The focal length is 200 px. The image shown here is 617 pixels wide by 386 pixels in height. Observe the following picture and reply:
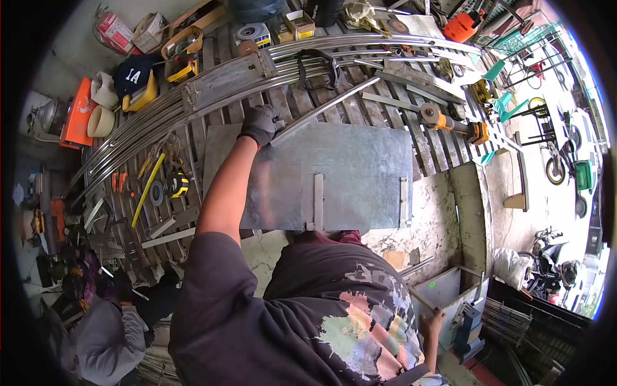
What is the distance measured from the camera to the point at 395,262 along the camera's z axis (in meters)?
1.548

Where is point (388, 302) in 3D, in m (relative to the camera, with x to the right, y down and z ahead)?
(0.142, 0.199, 0.320)

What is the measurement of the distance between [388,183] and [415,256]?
126.6 centimetres

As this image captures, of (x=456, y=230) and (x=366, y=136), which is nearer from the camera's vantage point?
(x=366, y=136)

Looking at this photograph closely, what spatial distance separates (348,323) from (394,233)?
1.439m

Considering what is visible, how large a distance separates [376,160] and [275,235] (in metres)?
1.036

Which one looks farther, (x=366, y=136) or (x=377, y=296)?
(x=366, y=136)

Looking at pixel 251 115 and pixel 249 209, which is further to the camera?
pixel 249 209

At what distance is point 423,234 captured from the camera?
155.6cm

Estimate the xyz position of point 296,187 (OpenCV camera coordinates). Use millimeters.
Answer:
(-53, -29, 608)

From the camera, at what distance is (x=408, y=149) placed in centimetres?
63.8

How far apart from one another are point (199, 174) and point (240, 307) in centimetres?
54.7

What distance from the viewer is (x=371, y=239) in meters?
1.504

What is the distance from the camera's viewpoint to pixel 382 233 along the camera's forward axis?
151.1 cm

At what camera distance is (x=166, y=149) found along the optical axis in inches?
22.39

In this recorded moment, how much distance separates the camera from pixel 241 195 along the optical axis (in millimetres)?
426

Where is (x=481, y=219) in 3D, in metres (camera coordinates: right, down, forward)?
(1.471, 0.192, 1.253)

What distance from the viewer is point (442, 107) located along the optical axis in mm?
645

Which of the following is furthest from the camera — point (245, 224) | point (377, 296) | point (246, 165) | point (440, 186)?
point (440, 186)

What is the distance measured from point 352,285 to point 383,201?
37.1 cm

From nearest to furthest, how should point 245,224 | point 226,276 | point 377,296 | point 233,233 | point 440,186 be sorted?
point 226,276, point 377,296, point 233,233, point 245,224, point 440,186

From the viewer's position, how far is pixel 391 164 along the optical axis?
0.632 m

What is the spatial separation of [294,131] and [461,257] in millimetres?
2052
